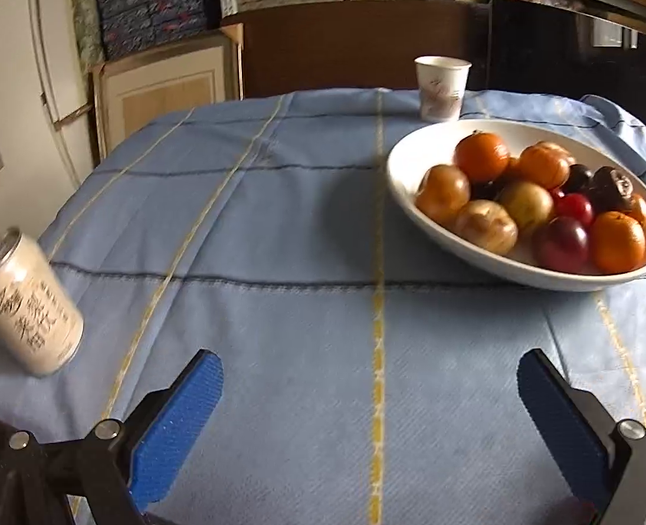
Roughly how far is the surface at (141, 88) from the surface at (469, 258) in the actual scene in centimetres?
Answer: 139.4 centimetres
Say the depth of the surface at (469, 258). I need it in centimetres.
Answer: 21.1 centimetres
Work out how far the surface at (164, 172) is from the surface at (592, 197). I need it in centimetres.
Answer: 43.6 centimetres
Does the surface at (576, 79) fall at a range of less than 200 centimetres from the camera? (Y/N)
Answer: Y
